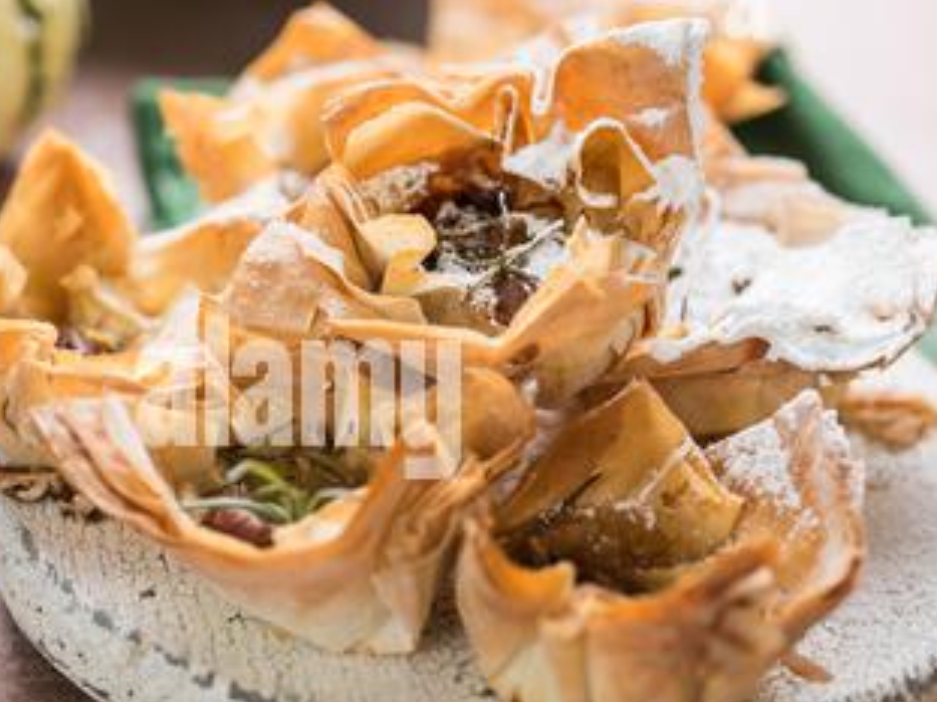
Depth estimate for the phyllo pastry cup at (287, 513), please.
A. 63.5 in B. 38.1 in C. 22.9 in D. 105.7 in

C

